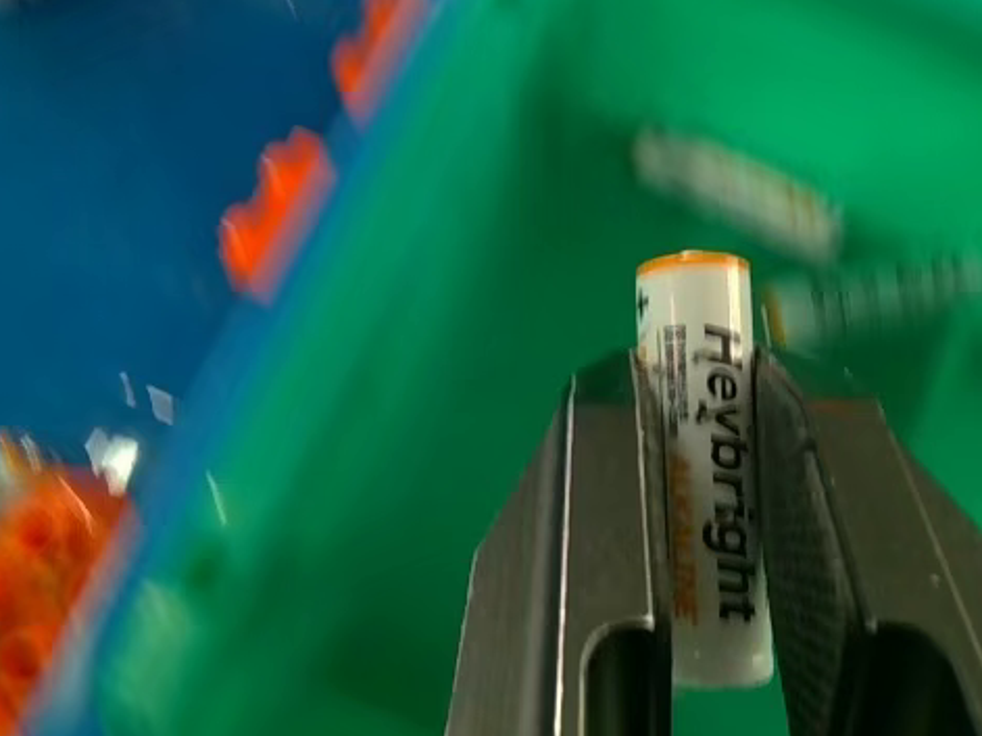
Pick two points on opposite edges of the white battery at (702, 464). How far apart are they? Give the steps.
True size ≈ 4.8 cm
Edge pixels: (691, 253), (714, 686)
Size in the image = √((714 - 691)² + (686 - 253)²) = 434 px
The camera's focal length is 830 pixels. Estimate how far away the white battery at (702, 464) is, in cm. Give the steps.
Depth = focal length × true size / size in the image = 830 × 4.8 / 434 = 9.2 cm
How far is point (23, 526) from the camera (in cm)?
15.3
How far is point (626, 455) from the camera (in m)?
0.071
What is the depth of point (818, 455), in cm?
6.8
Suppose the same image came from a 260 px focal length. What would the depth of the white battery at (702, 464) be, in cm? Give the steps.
Depth = focal length × true size / size in the image = 260 × 4.8 / 434 = 2.9 cm
